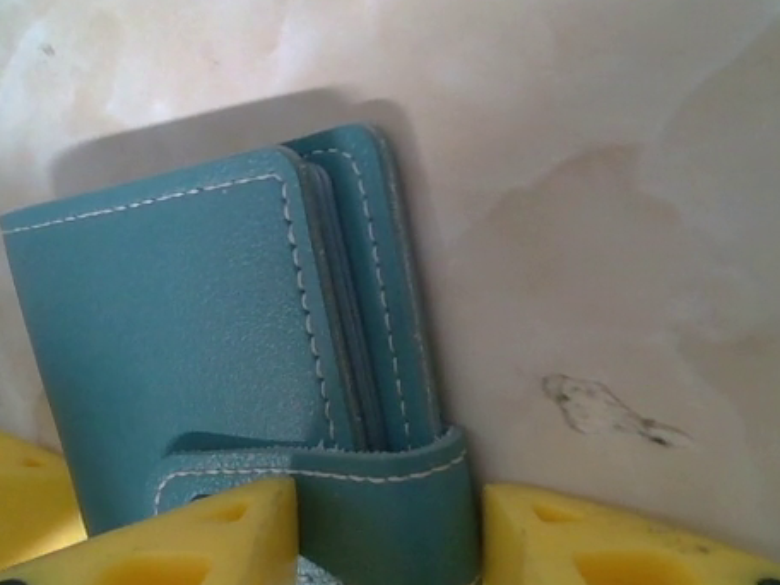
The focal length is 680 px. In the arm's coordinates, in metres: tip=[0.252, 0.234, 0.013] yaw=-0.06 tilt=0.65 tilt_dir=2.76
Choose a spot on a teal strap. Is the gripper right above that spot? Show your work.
Teal strap: at (387, 520)
Where the gripper would land: (394, 509)
Offset right in the image ~ 0.004 m
Offset up in the image ~ 0.004 m
Image right, in the arm's axes = (cos(yaw), sin(yaw)) = (cos(-0.06), sin(-0.06)) = (0.998, -0.060)
Image up, in the arm's axes = (-sin(yaw), cos(yaw)) = (0.060, 0.998)
Move = offset right * image right + offset up * image up = 0.004 * (0.998, -0.060) + 0.004 * (0.060, 0.998) = (0.004, 0.004) m
Target = tip + move = (0.252, 0.234) + (0.004, 0.004) = (0.256, 0.238) m
Length of the move = sqrt(0.004**2 + 0.004**2) = 0.006 m
Lined up (within 0.02 m)? 0.006 < 0.02, so yes
